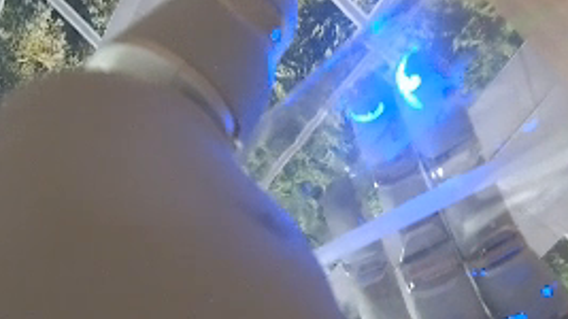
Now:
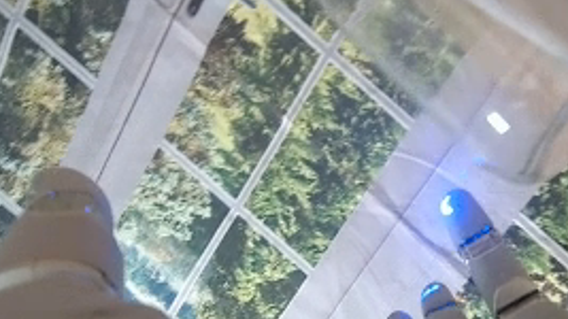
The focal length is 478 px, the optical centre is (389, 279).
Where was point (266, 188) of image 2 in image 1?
[289, 178]
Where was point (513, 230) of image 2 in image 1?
[562, 245]
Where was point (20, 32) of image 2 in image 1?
out of view
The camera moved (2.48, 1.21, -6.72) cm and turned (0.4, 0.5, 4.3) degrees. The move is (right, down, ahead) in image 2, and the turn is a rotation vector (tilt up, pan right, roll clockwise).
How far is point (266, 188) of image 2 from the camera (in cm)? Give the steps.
Match in image 1: (289, 178)
Lens distortion: small, but non-square pixels can throw off triangulation
Estimated depth ≈ 56.9 cm
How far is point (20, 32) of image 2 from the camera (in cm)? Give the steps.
Match in image 1: out of view, so can't triangulate
Estimated depth ≈ 57.5 cm
